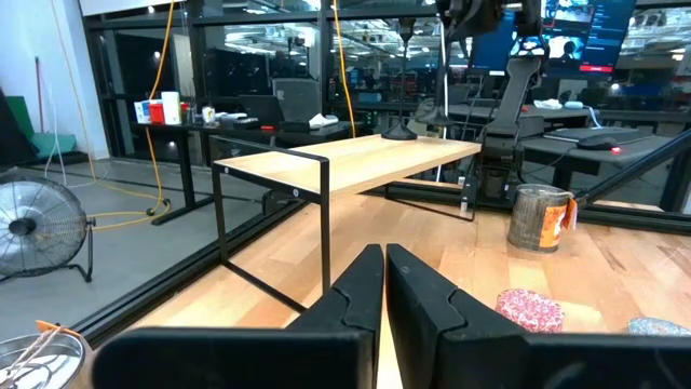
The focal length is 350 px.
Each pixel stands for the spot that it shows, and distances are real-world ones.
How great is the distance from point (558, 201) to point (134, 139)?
169.70 inches

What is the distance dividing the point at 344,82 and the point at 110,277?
216.4 centimetres

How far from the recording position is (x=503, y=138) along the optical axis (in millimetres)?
668

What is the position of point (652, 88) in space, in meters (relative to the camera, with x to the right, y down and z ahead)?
(2.293, -0.830, 2.610)

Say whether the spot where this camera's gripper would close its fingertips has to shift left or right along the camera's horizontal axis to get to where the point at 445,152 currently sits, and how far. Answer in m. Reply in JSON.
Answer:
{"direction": "right", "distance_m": 0.139}

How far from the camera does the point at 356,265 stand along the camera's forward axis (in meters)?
0.09

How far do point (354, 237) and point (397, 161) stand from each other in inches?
6.83

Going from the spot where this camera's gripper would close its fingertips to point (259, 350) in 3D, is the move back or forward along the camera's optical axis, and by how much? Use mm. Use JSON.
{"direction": "back", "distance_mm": 74}

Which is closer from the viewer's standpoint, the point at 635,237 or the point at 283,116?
the point at 635,237

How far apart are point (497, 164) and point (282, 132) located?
62.84 inches

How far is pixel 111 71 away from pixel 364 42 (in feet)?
8.62

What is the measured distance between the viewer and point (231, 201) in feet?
10.30

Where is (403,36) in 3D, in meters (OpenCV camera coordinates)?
(0.441, -1.308, 2.814)

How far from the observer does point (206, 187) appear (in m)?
3.53

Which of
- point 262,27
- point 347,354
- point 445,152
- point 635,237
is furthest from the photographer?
point 262,27

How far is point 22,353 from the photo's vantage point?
1.019 feet

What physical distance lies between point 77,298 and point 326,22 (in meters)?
2.66

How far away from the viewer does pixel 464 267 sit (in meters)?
0.49

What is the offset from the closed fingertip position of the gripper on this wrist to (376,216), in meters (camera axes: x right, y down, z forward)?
(0.043, 0.017, 0.569)

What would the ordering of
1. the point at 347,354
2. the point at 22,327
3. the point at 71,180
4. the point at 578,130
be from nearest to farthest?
1. the point at 347,354
2. the point at 578,130
3. the point at 22,327
4. the point at 71,180

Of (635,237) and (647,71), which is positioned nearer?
(635,237)

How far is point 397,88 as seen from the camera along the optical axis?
2975 millimetres

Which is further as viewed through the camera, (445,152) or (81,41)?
(81,41)

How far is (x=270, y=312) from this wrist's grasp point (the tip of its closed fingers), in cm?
31.4

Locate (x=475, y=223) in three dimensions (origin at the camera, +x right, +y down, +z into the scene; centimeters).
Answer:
(23.8, 4.7, 65.5)

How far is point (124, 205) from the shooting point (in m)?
2.96

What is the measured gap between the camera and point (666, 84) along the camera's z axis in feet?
8.48
